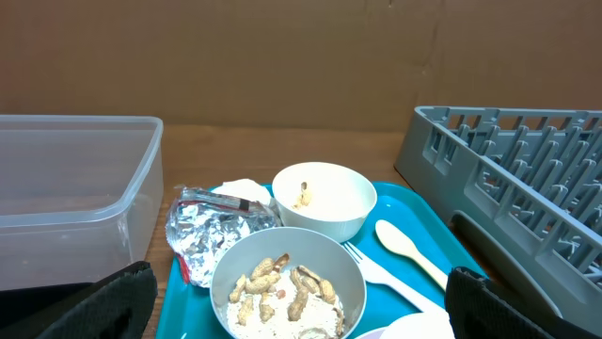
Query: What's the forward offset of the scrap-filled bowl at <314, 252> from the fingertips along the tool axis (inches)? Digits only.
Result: 6.0
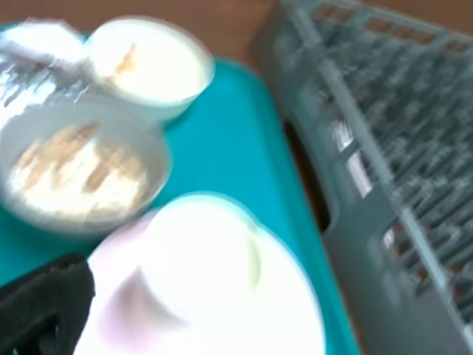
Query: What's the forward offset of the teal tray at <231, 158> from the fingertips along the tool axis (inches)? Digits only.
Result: 11.8
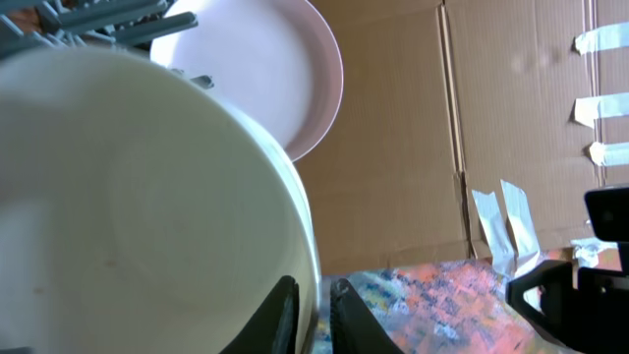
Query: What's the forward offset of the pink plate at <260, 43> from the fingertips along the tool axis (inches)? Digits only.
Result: 11.1
